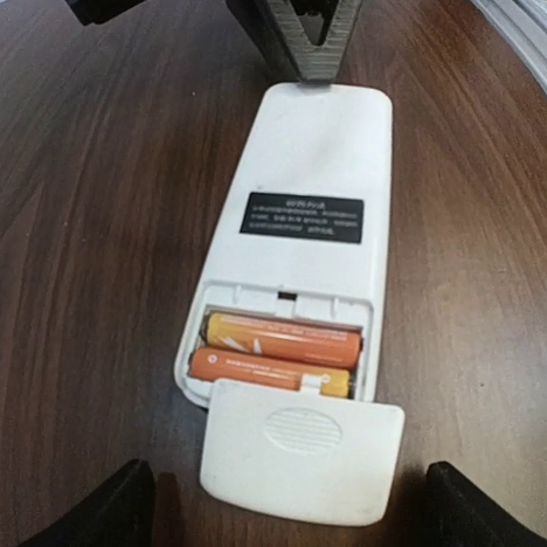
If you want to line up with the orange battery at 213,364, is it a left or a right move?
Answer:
Left, judging by the image.
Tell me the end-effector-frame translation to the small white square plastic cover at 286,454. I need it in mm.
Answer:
1 mm left, 12 mm up and 1 mm forward.
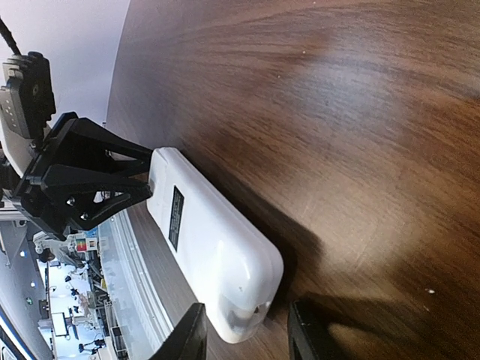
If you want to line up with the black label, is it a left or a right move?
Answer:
Left, judging by the image.
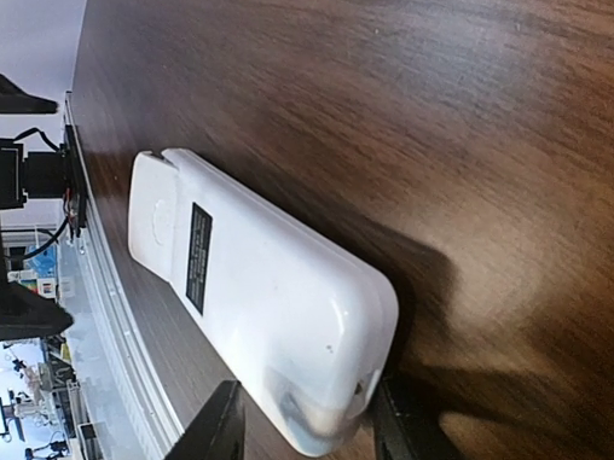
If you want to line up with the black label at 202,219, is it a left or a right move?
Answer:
Left, judging by the image.
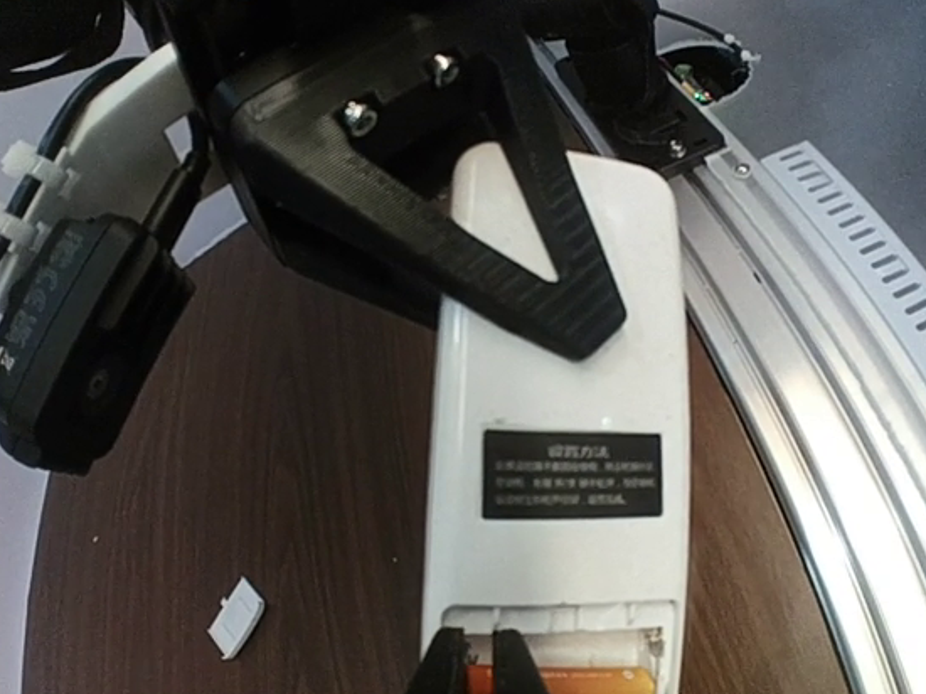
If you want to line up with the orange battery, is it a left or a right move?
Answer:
Right, judging by the image.
